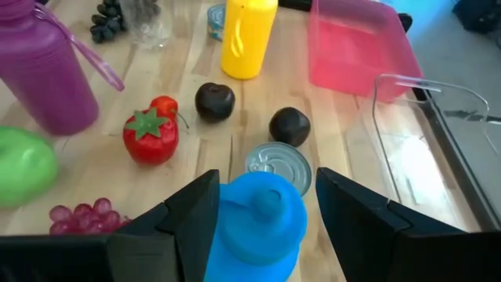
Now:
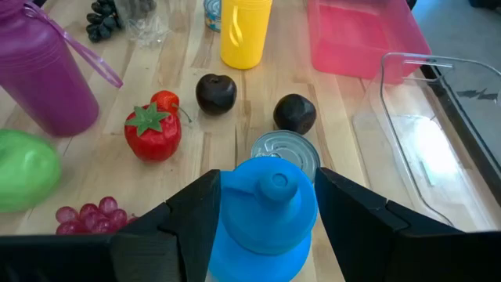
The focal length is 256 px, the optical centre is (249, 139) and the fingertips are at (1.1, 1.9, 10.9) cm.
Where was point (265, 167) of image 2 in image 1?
[259, 183]
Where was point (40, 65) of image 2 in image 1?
[45, 65]
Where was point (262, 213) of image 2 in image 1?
[256, 225]
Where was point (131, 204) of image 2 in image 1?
[126, 206]
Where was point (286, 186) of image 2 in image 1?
[278, 202]
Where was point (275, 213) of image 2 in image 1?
[268, 225]
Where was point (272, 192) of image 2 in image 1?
[265, 206]
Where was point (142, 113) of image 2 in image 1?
[141, 118]
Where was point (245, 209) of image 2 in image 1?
[240, 221]
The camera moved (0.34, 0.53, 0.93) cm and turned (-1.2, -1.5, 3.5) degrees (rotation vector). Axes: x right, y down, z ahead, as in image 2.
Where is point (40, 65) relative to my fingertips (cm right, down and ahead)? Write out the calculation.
Match in image 1: (45, 65)
Lens distortion: small, but the parallax is too slight for a reliable depth
Depth ~ 24.3 cm
Right of the camera ~ -20.1 cm
Down from the camera ~ -7.1 cm
Offset = (right, down, depth) - fingertips = (-20.1, -7.1, 24.3) - (1.1, 1.9, 10.9) = (-21.2, -9.0, 13.4) cm
Is that point where the fingertips would close? no
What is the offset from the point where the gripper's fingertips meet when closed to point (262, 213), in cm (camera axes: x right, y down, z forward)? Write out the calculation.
Match in image 1: (256, 225)
Lens distortion: small
Corrected for the turn = (256, 225) rotated by (1.2, 1.5, -3.5) degrees = (268, 218)
Disparity in x = 268 - 262 = 6 px, too small to triangulate
Depth ~ 11.3 cm
Right of the camera = (x - centre x) * depth / focal length = (262 - 249) * 11.3 / 256 = 0.6 cm
Down from the camera = (y - centre y) * depth / focal length = (213 - 139) * 11.3 / 256 = 3.3 cm
Offset = (right, down, depth) - fingertips = (0.6, 3.3, 11.3) - (1.1, 1.9, 10.9) = (-0.5, 1.4, 0.4) cm
Is that point where the fingertips would close? maybe
